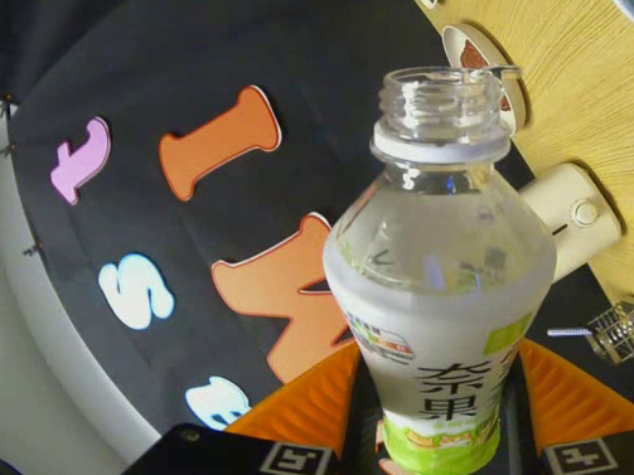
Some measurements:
The distance from the camera to the surface at (581, 200) comes out to 38.1 cm.
The distance from the camera to the surface at (453, 257) comes out to 8.1 cm.
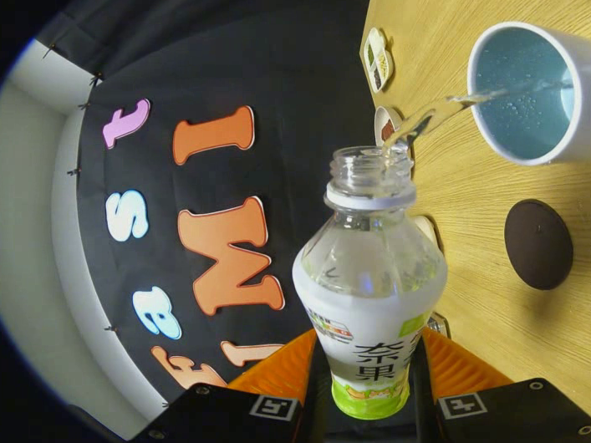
The distance from the camera to the bottle at (369, 280) comes out to 8.0 cm.
The distance from the camera to the cup at (563, 95) comes out to 8.9 cm.
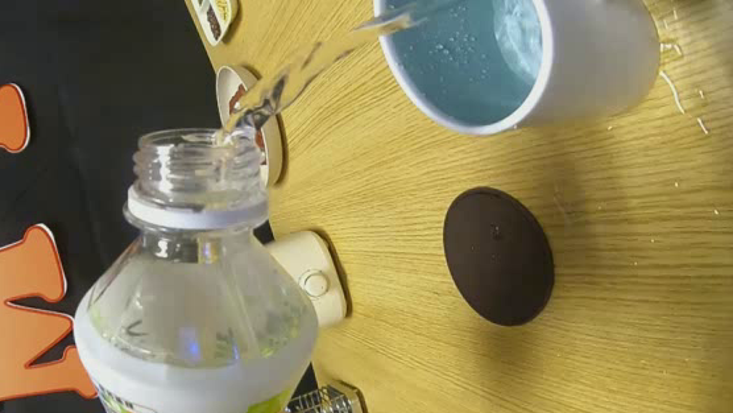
The distance from the camera to the dark coaster at (498, 255) comes out to 28.9 cm.
The distance from the camera to the surface at (77, 23) comes out to 65.2 cm.
